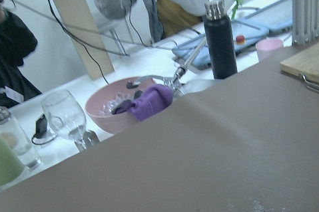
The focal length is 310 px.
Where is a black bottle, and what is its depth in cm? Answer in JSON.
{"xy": [219, 40], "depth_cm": 80.7}
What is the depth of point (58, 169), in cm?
60.0
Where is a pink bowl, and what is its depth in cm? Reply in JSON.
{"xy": [119, 122], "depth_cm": 73.8}
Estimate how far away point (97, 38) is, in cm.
110.5
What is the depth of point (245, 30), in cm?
111.3
